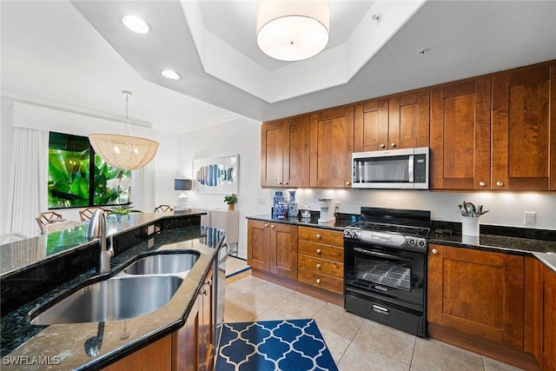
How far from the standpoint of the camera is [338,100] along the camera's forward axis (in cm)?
280

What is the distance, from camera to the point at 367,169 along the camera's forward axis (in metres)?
2.73

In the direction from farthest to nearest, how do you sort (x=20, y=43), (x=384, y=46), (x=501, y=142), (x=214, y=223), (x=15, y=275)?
1. (x=214, y=223)
2. (x=20, y=43)
3. (x=501, y=142)
4. (x=384, y=46)
5. (x=15, y=275)

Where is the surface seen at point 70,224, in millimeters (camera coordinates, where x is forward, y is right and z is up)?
(2803, -2480, -468)

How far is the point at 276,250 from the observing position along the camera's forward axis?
3.23 metres

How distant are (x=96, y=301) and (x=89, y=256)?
26 centimetres

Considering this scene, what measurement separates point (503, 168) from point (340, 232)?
1.55m

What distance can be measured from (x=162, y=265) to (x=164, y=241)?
1.07 ft

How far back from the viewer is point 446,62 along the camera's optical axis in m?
1.91

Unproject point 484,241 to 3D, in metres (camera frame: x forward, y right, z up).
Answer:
(2.02, 1.78, -0.49)

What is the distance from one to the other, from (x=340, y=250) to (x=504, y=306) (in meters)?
1.36

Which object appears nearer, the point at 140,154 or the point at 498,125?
the point at 498,125

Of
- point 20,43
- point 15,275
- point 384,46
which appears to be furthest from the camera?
point 20,43

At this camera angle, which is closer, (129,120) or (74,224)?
(74,224)

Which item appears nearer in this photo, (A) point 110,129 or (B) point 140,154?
(B) point 140,154

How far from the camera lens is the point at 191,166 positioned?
5.65 metres

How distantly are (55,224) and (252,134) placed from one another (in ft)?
9.97

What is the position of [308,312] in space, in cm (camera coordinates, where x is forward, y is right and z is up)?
(262, 34, -142)

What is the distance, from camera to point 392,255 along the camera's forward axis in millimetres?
2297

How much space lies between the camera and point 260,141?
4.27m

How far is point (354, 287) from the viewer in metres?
2.55

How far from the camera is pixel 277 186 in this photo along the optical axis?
11.9ft

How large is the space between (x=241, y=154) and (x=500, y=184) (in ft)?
12.2
